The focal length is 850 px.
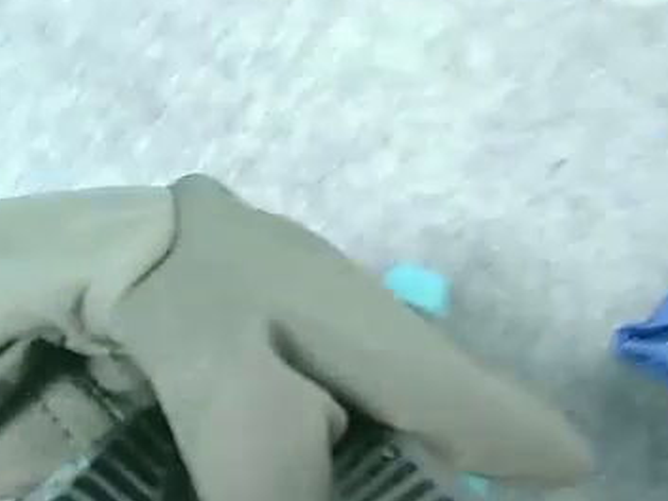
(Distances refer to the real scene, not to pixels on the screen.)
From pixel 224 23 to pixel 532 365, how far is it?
22.6cm

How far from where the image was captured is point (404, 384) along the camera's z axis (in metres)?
0.14

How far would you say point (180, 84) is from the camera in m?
0.42

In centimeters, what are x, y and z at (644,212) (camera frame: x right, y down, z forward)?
(14.1, -1.7, 39.6)

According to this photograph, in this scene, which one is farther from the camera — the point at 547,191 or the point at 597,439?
the point at 547,191

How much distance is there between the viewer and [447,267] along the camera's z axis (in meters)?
0.38

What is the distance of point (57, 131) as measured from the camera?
40.3cm

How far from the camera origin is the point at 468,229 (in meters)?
0.39

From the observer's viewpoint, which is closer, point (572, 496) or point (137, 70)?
point (572, 496)

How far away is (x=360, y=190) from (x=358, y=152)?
0.80 inches

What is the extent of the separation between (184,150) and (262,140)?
1.46 inches

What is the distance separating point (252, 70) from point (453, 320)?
0.16m

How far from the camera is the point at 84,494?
0.12m

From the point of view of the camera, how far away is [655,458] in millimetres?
351

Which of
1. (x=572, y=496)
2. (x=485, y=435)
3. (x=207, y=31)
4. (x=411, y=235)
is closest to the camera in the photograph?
(x=485, y=435)

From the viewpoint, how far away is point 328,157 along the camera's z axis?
403mm

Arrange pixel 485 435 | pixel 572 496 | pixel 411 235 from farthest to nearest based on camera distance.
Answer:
pixel 411 235 > pixel 572 496 > pixel 485 435

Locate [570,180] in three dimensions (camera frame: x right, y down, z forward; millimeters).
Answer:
(110, -32, 402)

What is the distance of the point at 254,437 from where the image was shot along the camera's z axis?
128 millimetres

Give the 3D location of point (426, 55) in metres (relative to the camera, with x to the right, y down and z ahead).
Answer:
(0.046, -0.097, 0.429)

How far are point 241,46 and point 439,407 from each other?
0.32 meters

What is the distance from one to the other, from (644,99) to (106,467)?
0.36m

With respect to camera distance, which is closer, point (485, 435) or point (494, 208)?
point (485, 435)
